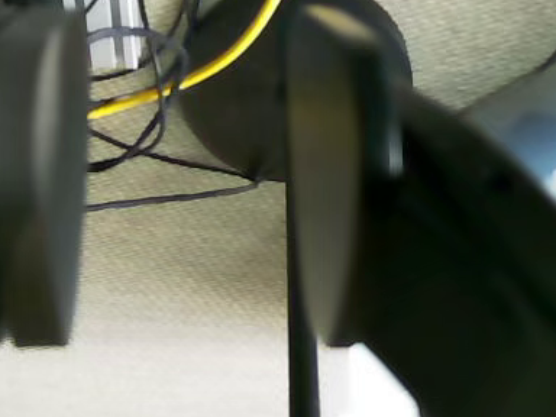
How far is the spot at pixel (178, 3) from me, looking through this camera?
69.9 centimeters
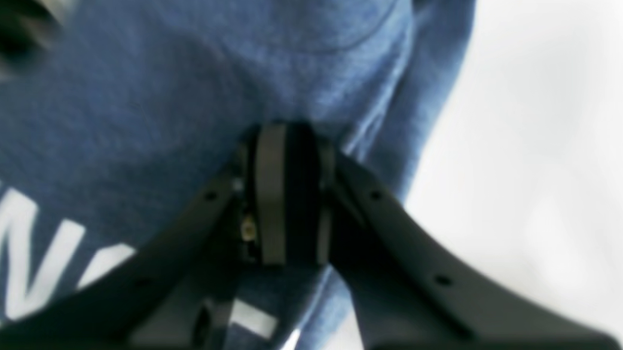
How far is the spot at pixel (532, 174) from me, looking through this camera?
11.0 centimeters
